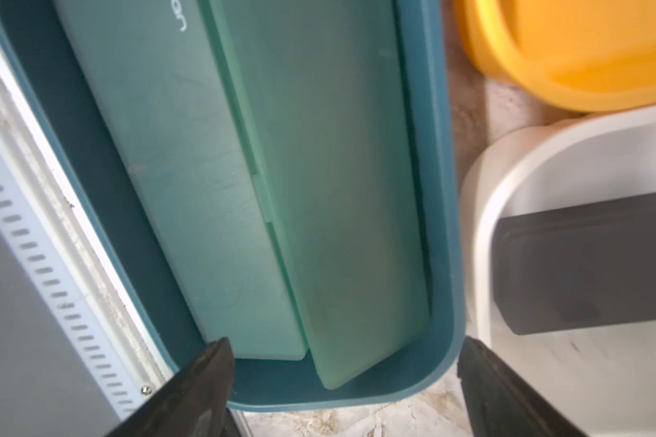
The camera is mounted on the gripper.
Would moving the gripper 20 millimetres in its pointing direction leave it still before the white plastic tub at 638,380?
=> yes
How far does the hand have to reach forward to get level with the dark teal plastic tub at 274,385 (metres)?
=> approx. 0.041 metres
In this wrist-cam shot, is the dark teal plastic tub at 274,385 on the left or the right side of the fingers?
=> left
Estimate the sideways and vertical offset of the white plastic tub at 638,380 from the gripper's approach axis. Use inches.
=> 7.0 inches to the right and 3.1 inches down
